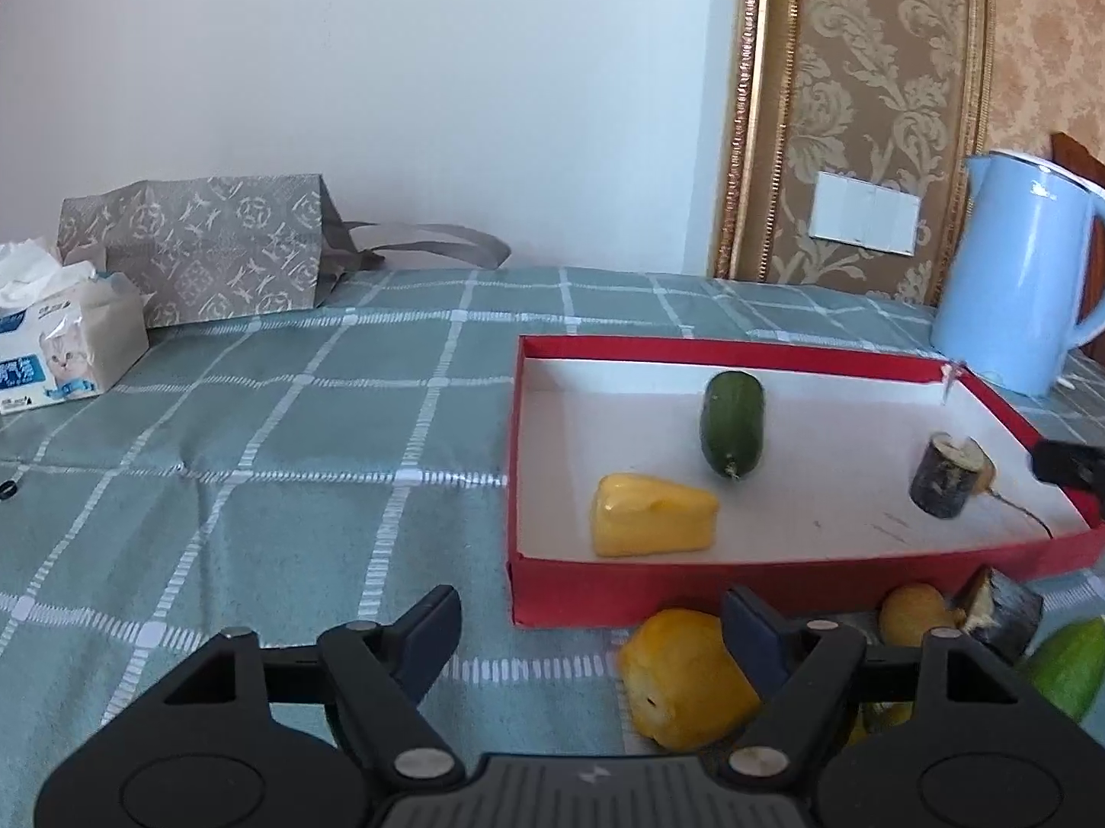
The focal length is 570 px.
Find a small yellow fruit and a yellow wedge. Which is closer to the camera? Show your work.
Small yellow fruit: at (914, 613), depth ≈ 17.9 cm
Yellow wedge: at (651, 514), depth ≈ 21.1 cm
Compare the depths: 17.9 < 21.1
Closer: small yellow fruit
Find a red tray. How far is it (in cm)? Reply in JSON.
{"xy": [569, 589], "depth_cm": 17.8}
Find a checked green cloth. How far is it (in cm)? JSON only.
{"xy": [257, 471], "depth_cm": 25.0}
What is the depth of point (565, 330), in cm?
42.9
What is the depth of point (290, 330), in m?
0.402
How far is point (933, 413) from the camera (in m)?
0.359
